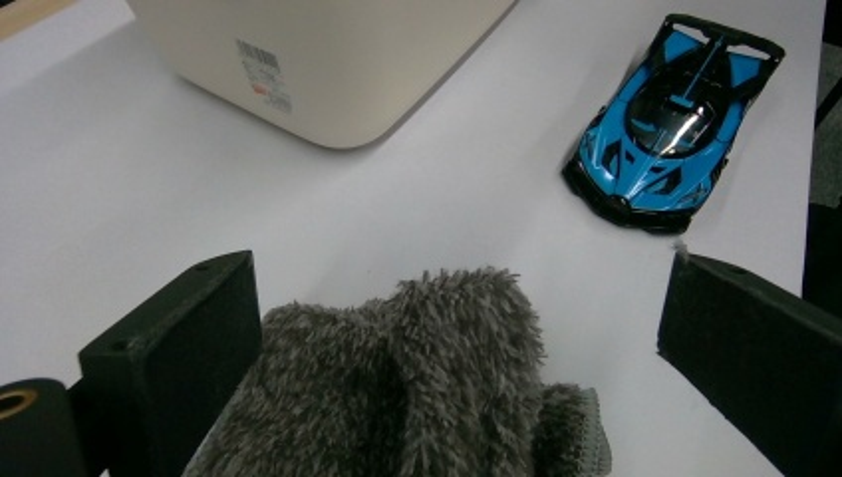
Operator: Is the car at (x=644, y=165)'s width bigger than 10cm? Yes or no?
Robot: no
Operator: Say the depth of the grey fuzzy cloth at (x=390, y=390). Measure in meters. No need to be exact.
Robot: 0.13m or so.
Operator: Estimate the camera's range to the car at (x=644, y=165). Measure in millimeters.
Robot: It's roughly 212mm from the lens.
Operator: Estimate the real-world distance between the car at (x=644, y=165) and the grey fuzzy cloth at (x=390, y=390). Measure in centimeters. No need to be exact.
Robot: Somewhere around 17cm.
